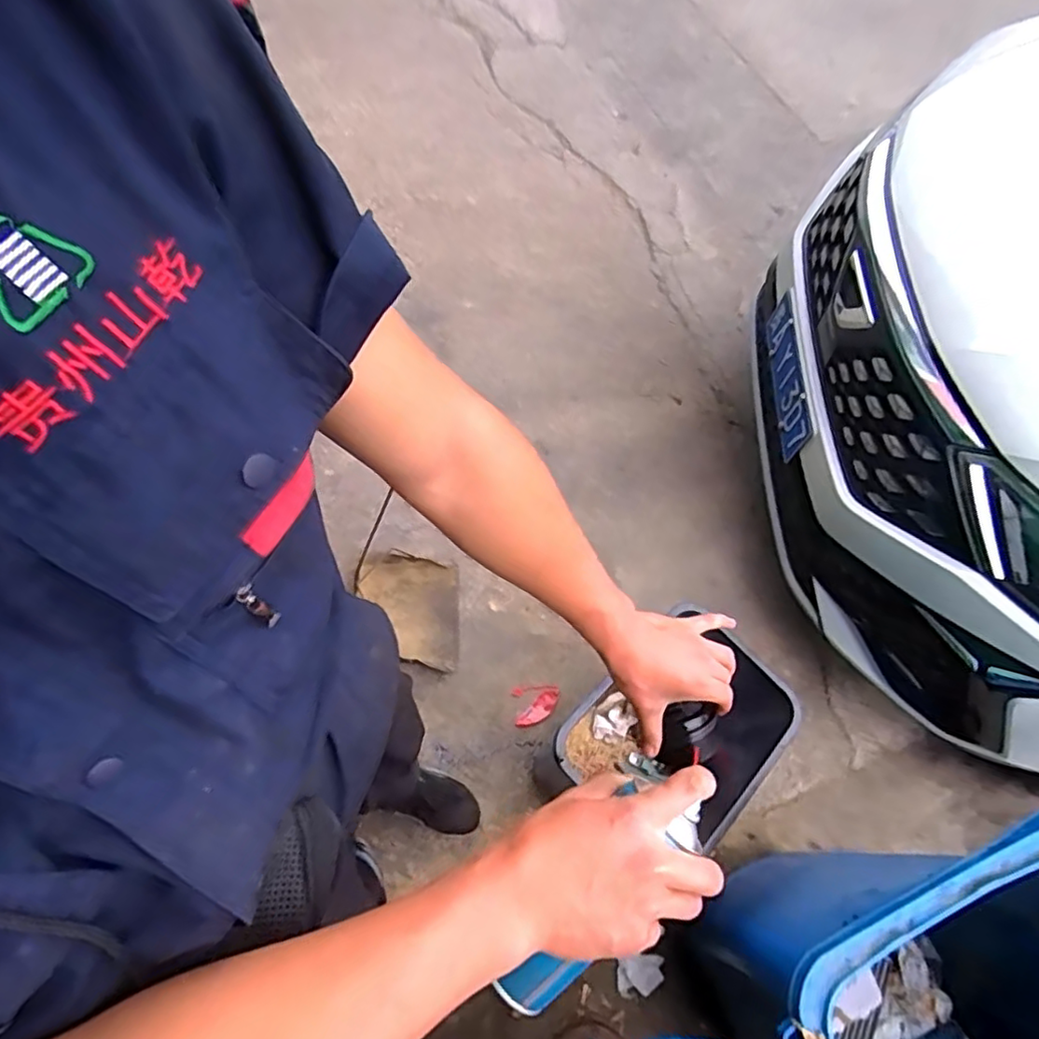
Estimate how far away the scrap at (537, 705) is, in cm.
152.2
